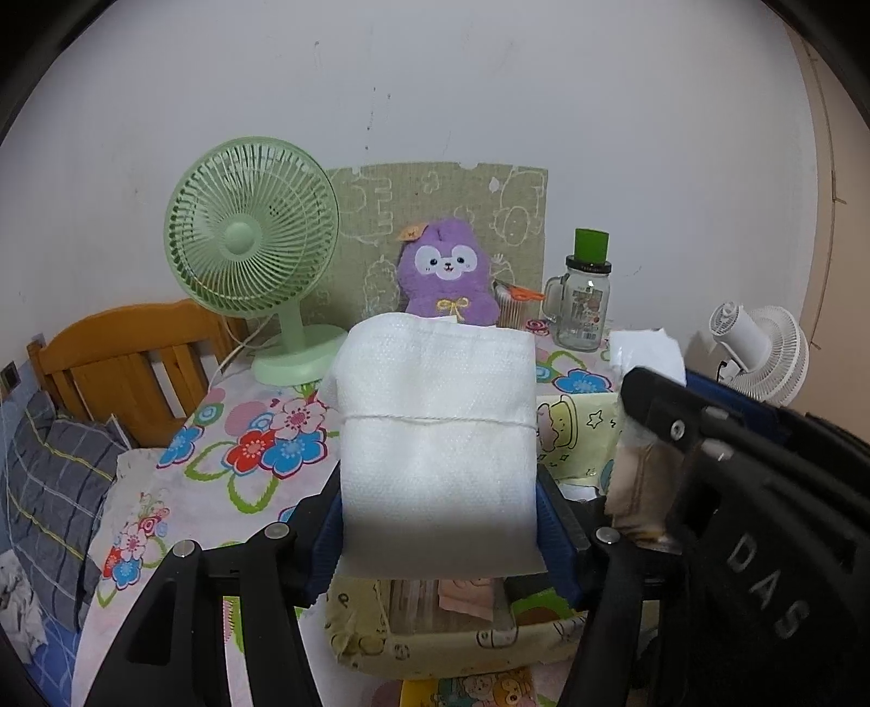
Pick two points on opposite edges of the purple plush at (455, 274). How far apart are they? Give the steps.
Real size ≈ 13.3 cm
Endpoints: (400, 284), (489, 268)
Size in pixels = sqrt((489 - 400)^2 + (284 - 268)^2) = 90 px
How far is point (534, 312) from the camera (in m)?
0.534
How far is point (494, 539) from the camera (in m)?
0.092
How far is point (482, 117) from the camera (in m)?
0.414
